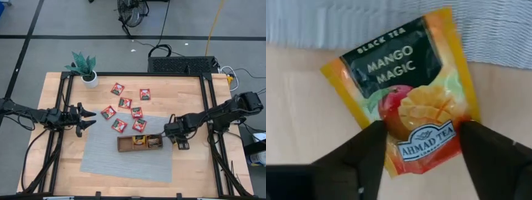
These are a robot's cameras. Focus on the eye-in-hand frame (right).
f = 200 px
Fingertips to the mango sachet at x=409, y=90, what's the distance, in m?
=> 0.029 metres
